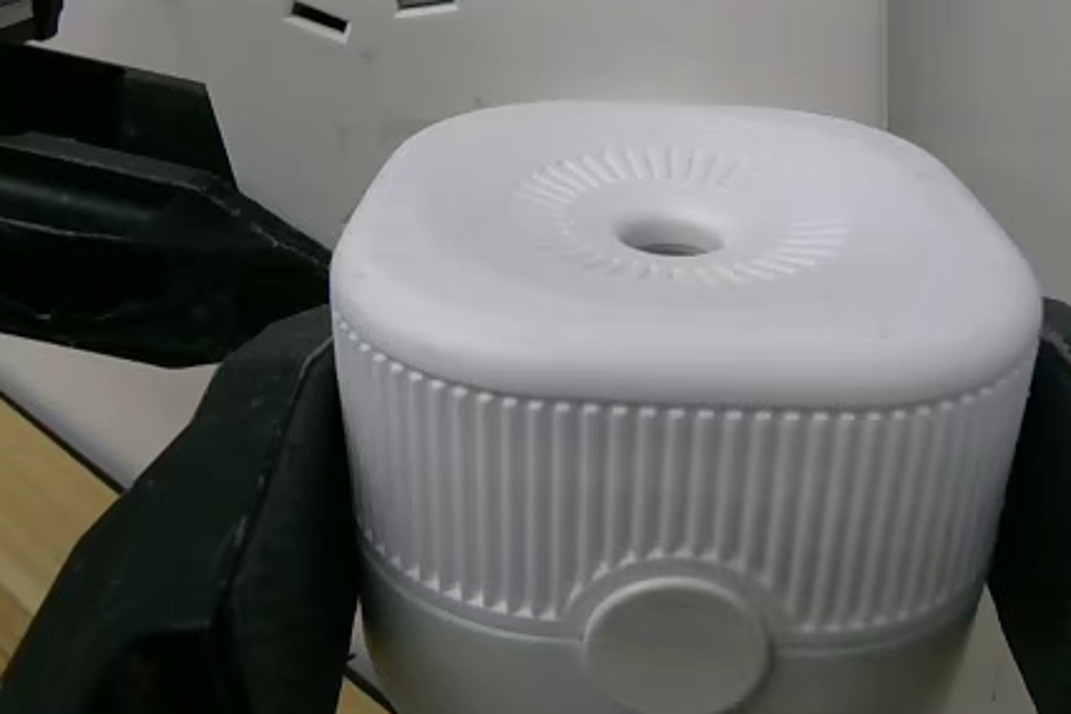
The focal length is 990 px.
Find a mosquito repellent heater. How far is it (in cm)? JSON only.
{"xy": [680, 411], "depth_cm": 6.4}
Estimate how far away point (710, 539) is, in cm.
6.7
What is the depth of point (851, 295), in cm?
7.1
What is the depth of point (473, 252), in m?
0.07
